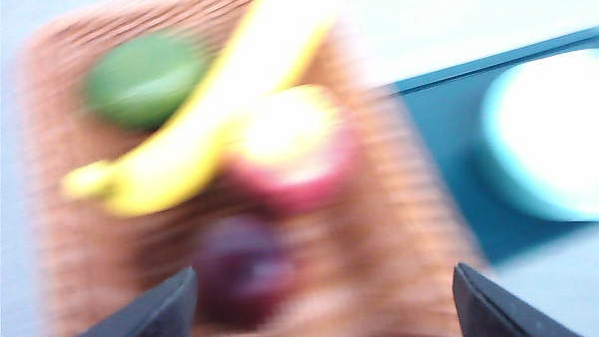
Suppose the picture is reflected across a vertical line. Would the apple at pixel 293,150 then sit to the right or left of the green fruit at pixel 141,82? left
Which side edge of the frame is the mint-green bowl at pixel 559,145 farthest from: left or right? left
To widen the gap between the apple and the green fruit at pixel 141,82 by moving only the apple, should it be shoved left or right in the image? right
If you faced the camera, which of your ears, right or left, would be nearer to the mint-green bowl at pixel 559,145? left
